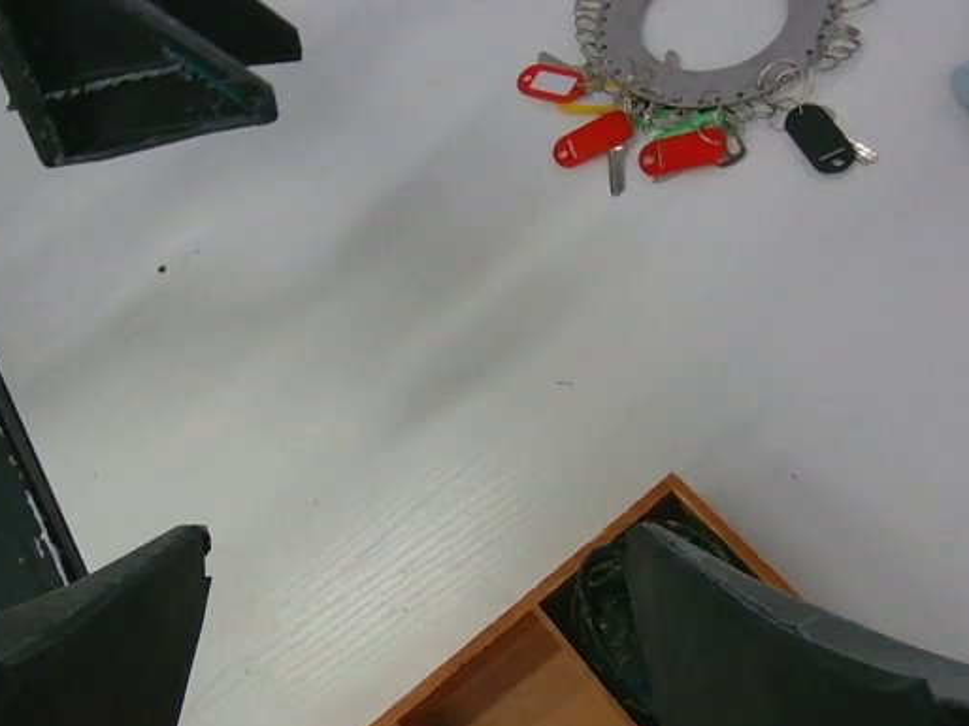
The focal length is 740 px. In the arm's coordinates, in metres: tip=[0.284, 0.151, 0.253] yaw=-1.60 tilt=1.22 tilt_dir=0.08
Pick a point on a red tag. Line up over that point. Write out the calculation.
Red tag: pixel (611, 131)
Going straight down, the gripper lands at: (546, 624)
Gap right in the image ≈ 0.048 m
Gap up in the image ≈ 0.294 m
Image right, in the arm's axes = (cos(yaw), sin(yaw)) = (cos(-1.60), sin(-1.60)) = (-0.029, -1.000)
Image up, in the arm's axes = (-sin(yaw), cos(yaw)) = (1.000, -0.029)
Move = gap right × image right + gap up × image up = 0.048 × (-0.029, -1.000) + 0.294 × (1.000, -0.029) = (0.293, -0.057) m
Target = tip + move = (0.284, 0.151) + (0.293, -0.057) = (0.577, 0.094) m
Length of the move = √(0.293² + (-0.057)²) = 0.298 m
Lined up before the move (within 0.02 m)? 0.298 ≥ 0.02, so no
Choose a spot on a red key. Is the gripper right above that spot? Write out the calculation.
Red key: pixel (696, 149)
Going straight down, the gripper lands at: (546, 624)
Gap right in the image ≈ 0.094 m
Gap up in the image ≈ 0.268 m
Image right, in the arm's axes = (cos(yaw), sin(yaw)) = (cos(-1.60), sin(-1.60)) = (-0.029, -1.000)
Image up, in the arm's axes = (-sin(yaw), cos(yaw)) = (1.000, -0.029)
Move = gap right × image right + gap up × image up = 0.094 × (-0.029, -1.000) + 0.268 × (1.000, -0.029) = (0.265, -0.102) m
Target = tip + move = (0.284, 0.151) + (0.265, -0.102) = (0.549, 0.049) m
Length of the move = √(0.265² + (-0.102)²) = 0.284 m
Lined up (within 0.02 m)? 0.284 ≥ 0.02, so no
